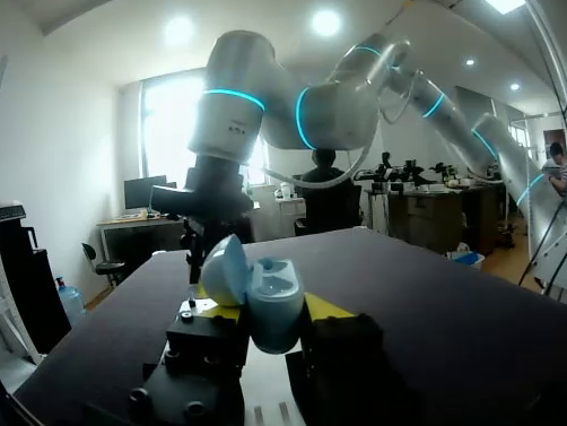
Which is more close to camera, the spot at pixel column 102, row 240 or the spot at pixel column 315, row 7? the spot at pixel column 315, row 7
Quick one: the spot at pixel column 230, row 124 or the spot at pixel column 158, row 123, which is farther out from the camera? the spot at pixel column 158, row 123
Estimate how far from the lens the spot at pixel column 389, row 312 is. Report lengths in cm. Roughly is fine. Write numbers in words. twenty-seven centimetres
